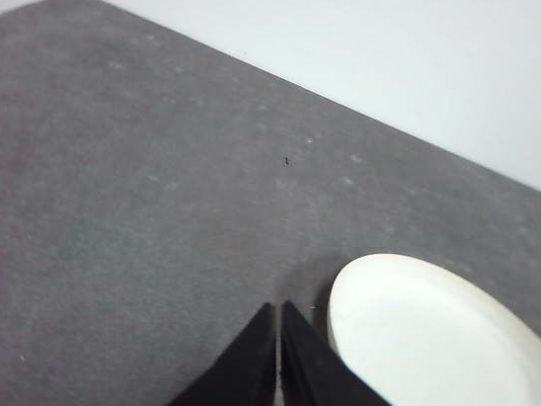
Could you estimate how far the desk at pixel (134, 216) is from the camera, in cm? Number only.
31
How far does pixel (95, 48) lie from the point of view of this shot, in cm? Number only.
51
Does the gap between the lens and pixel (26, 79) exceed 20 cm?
yep
